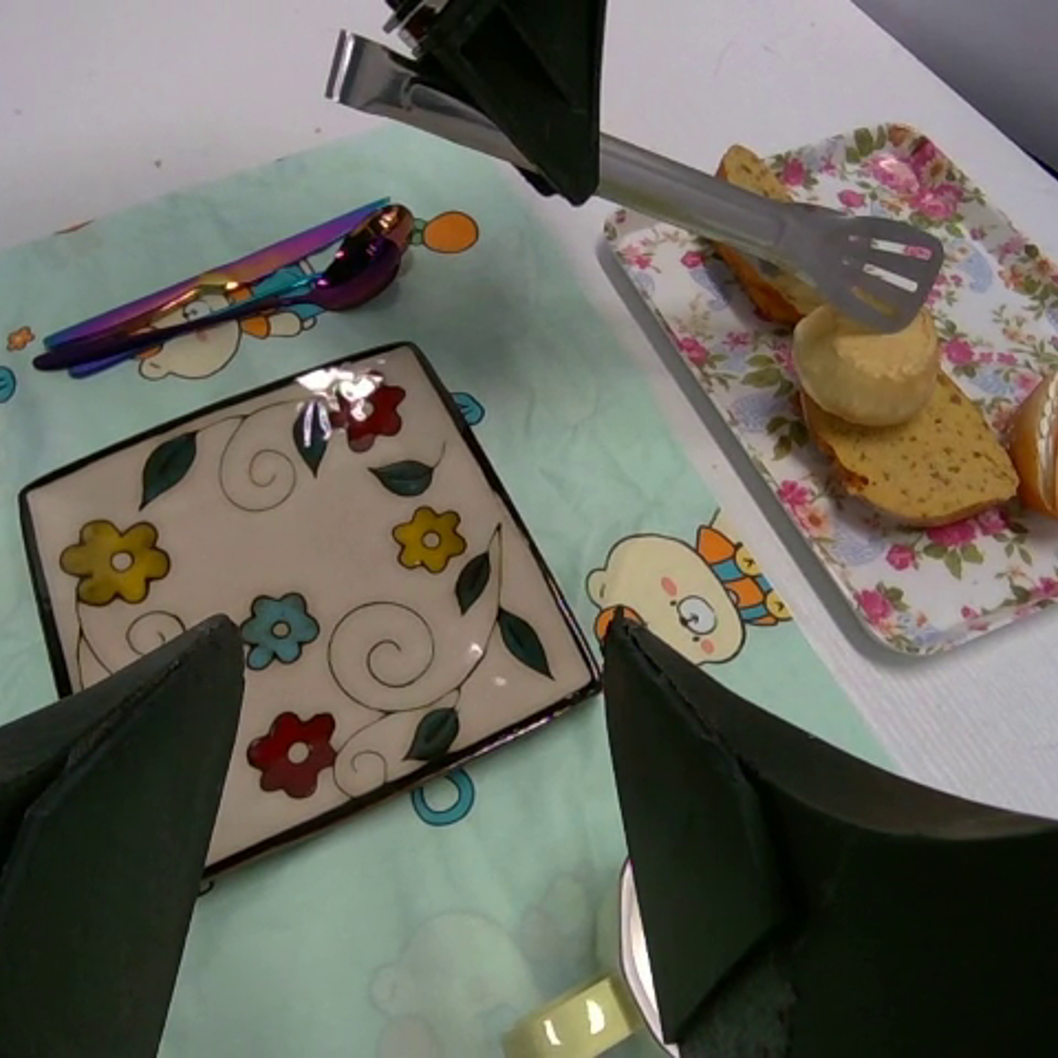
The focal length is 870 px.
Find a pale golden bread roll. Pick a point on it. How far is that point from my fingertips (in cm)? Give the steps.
Where the fingertips would meet: at (422, 638), depth ≈ 14.9 cm
Pale golden bread roll: at (867, 364), depth ≈ 37.6 cm
Forward = object depth − fingertip depth = 37.6 − 14.9 = 22.7 cm
Right of the fingertips ≈ 18.5 cm
Down from the fingertips ≈ -9.4 cm
Distance = √(forward² + right² + down²) = √(22.7² + 18.5² + (-9.4)²) = 30.8 cm
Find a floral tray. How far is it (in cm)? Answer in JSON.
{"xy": [856, 578], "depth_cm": 39.5}
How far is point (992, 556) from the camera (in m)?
0.40
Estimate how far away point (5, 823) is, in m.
0.07
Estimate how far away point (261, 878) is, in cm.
34.5
